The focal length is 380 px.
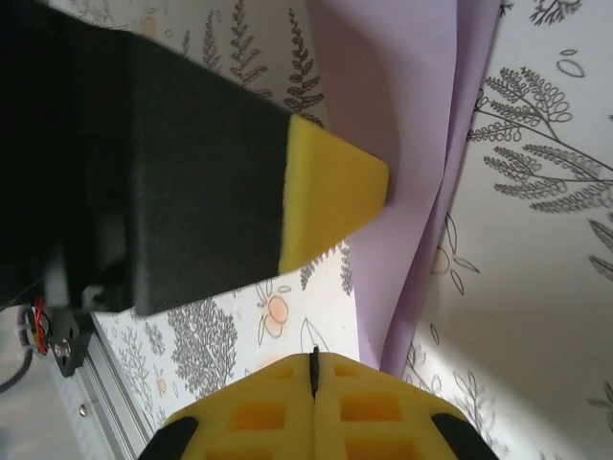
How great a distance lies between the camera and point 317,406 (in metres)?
0.065

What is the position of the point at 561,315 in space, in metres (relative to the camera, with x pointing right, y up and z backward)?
(0.059, -0.020, -0.086)

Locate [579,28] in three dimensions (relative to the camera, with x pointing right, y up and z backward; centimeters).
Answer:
(5.8, 4.3, -7.9)

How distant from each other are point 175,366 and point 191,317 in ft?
0.118

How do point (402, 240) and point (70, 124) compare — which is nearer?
point (70, 124)

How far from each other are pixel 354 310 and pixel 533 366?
5.2 centimetres

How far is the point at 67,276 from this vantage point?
0.275ft

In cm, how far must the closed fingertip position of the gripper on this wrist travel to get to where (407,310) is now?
3.5

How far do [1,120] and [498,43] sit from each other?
0.342 ft

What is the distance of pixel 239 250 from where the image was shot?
0.081 meters

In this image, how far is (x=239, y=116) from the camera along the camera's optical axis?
0.239 feet

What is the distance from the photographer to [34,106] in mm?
69

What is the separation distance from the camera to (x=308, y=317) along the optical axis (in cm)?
13.6

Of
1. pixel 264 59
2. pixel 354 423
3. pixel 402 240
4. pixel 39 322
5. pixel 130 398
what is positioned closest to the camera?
pixel 354 423

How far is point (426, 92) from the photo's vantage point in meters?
0.101

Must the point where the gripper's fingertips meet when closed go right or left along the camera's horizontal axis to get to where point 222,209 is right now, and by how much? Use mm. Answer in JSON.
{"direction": "left", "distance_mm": 19}

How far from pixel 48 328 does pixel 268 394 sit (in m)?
0.320

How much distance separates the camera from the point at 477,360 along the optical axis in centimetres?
9.9

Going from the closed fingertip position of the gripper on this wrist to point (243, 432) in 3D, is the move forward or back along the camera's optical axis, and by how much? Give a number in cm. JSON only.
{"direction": "back", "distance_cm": 3.5}

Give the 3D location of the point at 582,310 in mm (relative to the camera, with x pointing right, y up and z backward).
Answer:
(62, -18, -83)

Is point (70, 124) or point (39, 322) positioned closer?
point (70, 124)

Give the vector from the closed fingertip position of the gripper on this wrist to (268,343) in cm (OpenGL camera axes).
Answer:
(-1.8, -1.1, -5.8)

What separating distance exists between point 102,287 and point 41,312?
28.4 cm

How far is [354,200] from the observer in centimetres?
9.3

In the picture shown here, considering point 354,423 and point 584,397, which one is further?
point 584,397

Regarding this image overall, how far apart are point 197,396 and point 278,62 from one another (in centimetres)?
16.2

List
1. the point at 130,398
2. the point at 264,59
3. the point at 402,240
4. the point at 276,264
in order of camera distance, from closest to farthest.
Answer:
the point at 276,264 < the point at 402,240 < the point at 264,59 < the point at 130,398
